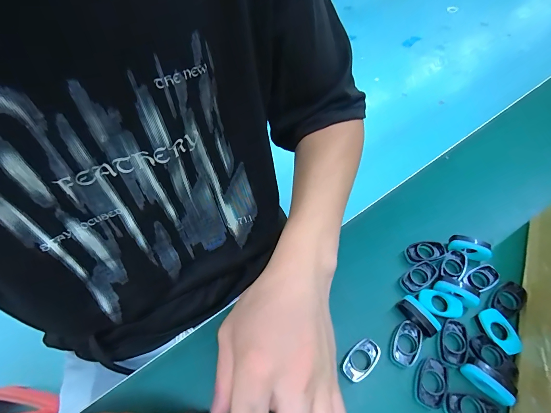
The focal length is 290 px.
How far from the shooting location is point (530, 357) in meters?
0.20

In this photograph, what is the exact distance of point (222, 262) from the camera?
33.1 centimetres

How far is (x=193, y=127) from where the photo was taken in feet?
0.77

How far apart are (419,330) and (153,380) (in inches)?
8.26

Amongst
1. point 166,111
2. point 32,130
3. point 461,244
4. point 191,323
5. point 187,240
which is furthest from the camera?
point 191,323

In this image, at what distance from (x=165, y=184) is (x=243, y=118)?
0.09m

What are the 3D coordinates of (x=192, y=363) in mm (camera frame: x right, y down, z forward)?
(-66, 125, 228)

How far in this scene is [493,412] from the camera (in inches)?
7.71

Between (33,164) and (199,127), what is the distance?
0.11 m

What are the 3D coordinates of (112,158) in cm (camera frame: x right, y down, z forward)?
(-12.0, -3.6, 21.1)

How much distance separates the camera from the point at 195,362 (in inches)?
8.99

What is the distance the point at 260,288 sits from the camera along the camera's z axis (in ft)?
0.66

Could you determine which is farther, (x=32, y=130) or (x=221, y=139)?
(x=221, y=139)

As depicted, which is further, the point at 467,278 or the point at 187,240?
the point at 187,240

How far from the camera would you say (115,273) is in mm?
270

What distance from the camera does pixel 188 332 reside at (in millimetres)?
338

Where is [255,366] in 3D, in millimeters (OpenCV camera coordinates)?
(-11, 91, 162)

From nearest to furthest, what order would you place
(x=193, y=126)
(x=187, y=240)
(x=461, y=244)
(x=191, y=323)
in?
(x=193, y=126)
(x=461, y=244)
(x=187, y=240)
(x=191, y=323)

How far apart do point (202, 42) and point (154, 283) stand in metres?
0.23

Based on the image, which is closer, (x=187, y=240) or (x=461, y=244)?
(x=461, y=244)

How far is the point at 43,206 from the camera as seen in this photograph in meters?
0.20

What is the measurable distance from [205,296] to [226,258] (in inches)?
2.12

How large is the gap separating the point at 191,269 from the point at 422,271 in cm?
23.2
